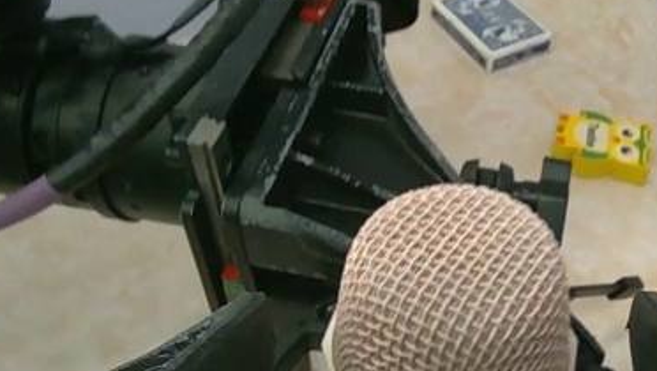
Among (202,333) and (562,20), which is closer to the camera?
(202,333)

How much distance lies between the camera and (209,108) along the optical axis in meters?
0.21

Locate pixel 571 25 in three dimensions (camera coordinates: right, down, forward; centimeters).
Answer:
(21.4, -14.1, 64.9)

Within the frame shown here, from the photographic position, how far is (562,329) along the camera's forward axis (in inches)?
5.29

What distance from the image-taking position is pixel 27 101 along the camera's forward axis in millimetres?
238

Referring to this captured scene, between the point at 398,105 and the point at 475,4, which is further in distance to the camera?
the point at 475,4

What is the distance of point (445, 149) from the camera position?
547 millimetres

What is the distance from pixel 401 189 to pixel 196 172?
54 mm

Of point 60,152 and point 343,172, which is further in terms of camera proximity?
point 60,152

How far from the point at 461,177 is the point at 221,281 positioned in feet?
0.24

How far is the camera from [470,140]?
55.3cm

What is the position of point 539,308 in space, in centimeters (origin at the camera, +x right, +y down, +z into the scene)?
(3.7, 2.1, 12.9)

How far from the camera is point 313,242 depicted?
0.633 feet

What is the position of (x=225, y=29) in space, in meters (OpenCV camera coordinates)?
(-0.025, -0.040, 0.208)

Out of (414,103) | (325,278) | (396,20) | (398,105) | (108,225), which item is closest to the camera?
(325,278)

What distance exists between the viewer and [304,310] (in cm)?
21.7

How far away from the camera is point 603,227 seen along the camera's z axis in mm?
489

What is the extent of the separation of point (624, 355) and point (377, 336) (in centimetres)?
33.6

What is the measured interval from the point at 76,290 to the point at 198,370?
1.276ft

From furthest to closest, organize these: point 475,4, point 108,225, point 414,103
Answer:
point 475,4, point 414,103, point 108,225

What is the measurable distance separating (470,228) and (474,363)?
0.02 m

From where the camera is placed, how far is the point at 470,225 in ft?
0.45

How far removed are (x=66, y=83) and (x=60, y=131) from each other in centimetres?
1.4
